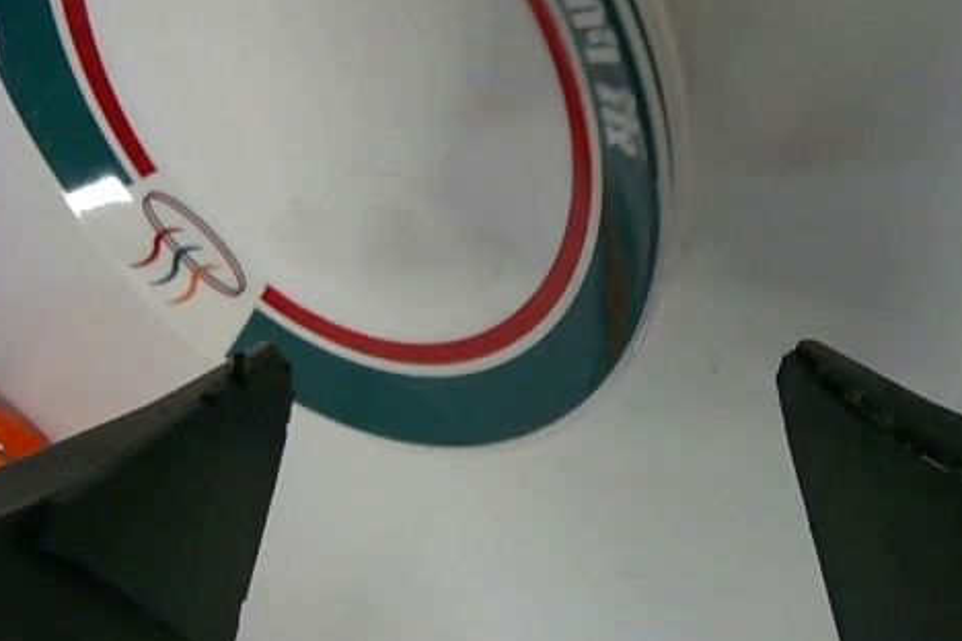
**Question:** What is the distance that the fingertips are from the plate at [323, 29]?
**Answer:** 10.7 centimeters

